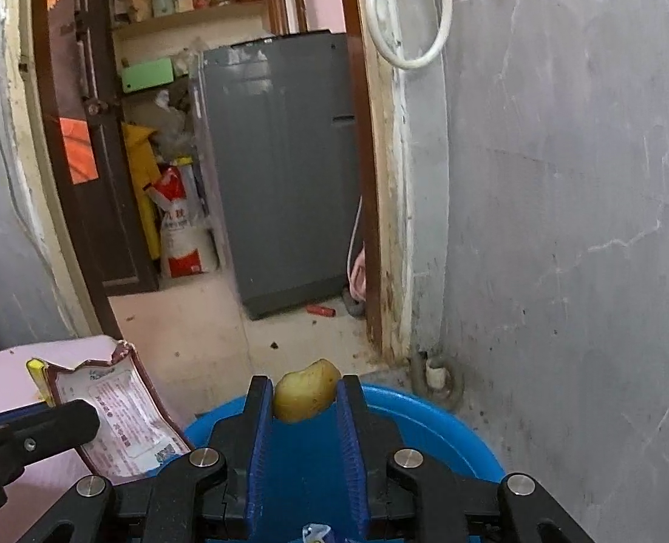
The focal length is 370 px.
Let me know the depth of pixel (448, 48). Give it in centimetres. Roughly 62.9 centimetres
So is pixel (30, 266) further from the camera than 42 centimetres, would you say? Yes
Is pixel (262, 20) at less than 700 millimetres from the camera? No
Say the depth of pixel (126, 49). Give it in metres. Roughly 1.417 metres
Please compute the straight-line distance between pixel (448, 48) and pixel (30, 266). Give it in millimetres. Roughly 940 millimetres
